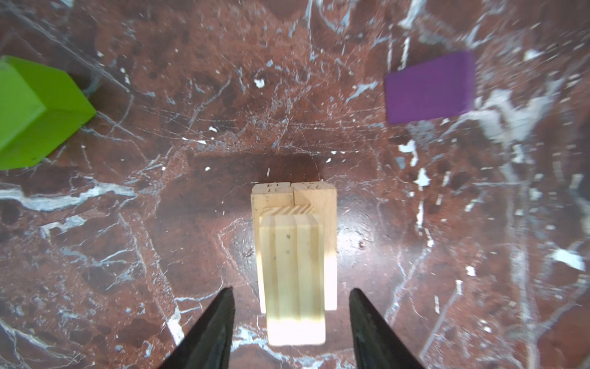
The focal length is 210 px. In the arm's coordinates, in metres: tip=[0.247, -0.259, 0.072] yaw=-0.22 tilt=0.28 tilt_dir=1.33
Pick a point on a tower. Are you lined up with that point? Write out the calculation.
Tower: at (292, 224)
Where the gripper would land: (291, 296)
Offset right in the image ≈ 0.000 m
Offset up in the image ≈ 0.034 m
Image right, in the arm's axes = (cos(yaw), sin(yaw)) = (cos(-0.22), sin(-0.22)) = (0.976, -0.218)
Image up, in the arm's axes = (-sin(yaw), cos(yaw)) = (0.218, 0.976)
Move = offset right * image right + offset up * image up = 0.000 * (0.976, -0.218) + 0.034 * (0.218, 0.976) = (0.007, 0.033) m
Target = tip + move = (0.247, -0.259) + (0.007, 0.033) = (0.254, -0.226) m
Length of the move = sqrt(0.007^2 + 0.033^2) = 0.034 m
Lined up (within 0.02 m)? 0.034 >= 0.02, so no
